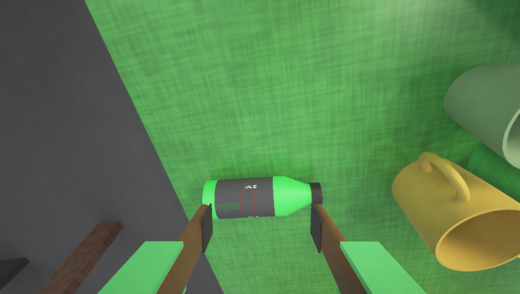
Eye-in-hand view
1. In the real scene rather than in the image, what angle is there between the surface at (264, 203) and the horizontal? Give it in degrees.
about 23°
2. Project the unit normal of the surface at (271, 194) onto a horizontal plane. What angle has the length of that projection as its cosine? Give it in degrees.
about 45°
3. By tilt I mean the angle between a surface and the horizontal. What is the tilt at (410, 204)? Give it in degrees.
about 87°
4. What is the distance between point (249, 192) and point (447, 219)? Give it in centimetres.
about 21 cm
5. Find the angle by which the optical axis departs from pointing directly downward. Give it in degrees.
about 28°
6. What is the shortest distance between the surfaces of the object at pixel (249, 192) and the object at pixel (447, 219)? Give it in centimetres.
about 11 cm
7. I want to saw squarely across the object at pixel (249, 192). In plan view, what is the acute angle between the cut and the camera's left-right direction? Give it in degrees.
about 82°
